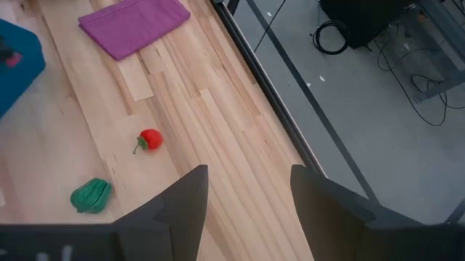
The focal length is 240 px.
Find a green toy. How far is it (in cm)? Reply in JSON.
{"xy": [91, 196], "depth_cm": 35.9}
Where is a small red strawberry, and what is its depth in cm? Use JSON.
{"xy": [149, 138], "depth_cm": 42.7}
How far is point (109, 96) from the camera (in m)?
0.459
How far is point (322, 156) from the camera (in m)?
1.684
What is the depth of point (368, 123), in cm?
196.9
